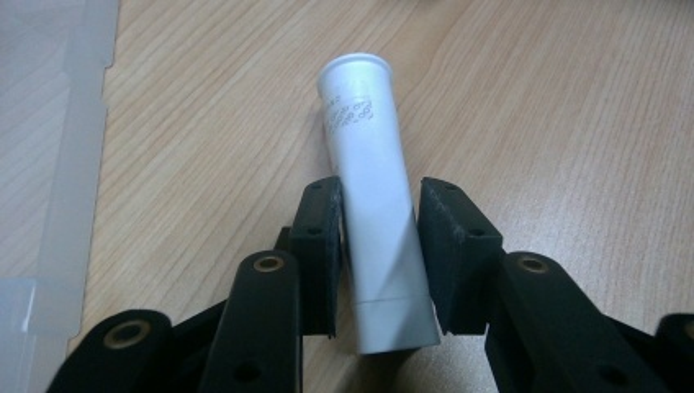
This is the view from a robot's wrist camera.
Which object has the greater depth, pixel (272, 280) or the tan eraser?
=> I can't tell, because I don't see any tan eraser.
is there a white tube here
True or false?
=> True.
Pixel (95, 267) is it farther from camera than pixel (657, 133)? True or false?
=> False.
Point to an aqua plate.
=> There isn't an aqua plate in this view.
Can the camera see the table right now? True or false?
=> True.
